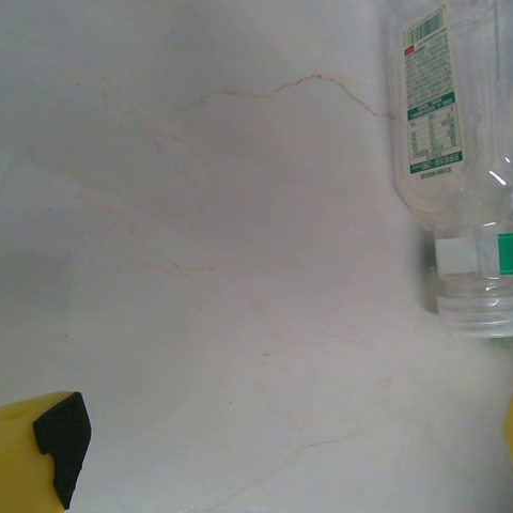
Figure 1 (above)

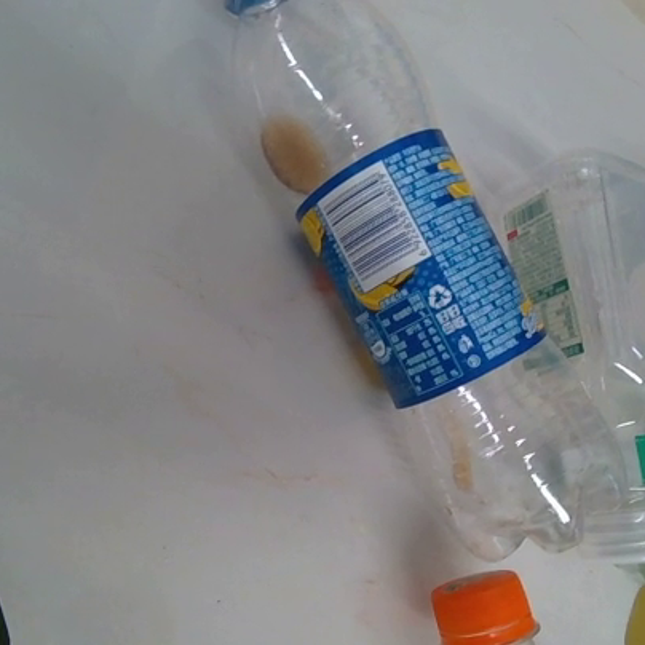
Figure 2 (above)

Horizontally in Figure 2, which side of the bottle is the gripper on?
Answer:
Left.
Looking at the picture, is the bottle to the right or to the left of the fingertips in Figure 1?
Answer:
Right.
